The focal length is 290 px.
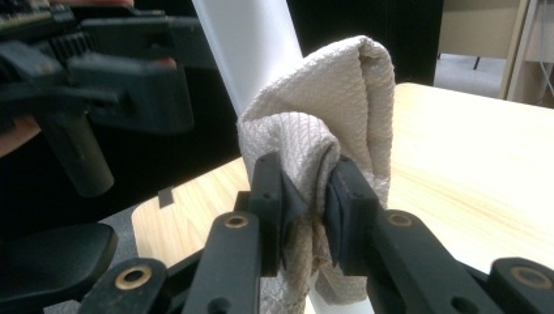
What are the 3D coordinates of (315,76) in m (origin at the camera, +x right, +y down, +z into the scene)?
(0.012, -0.026, 0.090)

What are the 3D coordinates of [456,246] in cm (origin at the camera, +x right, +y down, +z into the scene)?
(16.9, 8.4, 26.5)

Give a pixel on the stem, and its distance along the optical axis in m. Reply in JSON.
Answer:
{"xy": [252, 54], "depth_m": 0.103}

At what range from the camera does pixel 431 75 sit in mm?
1414

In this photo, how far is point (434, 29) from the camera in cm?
130.2

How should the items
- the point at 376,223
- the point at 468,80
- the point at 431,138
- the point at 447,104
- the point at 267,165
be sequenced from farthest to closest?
the point at 468,80 → the point at 447,104 → the point at 431,138 → the point at 267,165 → the point at 376,223

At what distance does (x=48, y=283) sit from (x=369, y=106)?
31.2 centimetres

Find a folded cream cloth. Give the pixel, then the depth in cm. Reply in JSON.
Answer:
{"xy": [340, 110], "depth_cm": 9.5}

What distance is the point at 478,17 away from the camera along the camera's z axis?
1.407 m

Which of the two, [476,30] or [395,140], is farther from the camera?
[476,30]

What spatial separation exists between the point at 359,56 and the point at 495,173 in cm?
34.2

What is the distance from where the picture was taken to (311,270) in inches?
3.77

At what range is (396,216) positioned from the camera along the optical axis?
0.071 m

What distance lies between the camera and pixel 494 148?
1.224 ft

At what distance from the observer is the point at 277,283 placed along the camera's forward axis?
89mm

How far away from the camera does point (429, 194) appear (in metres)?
0.328

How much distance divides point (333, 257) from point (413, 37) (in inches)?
58.21

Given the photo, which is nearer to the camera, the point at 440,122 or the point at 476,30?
the point at 440,122

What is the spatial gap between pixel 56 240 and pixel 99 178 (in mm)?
168
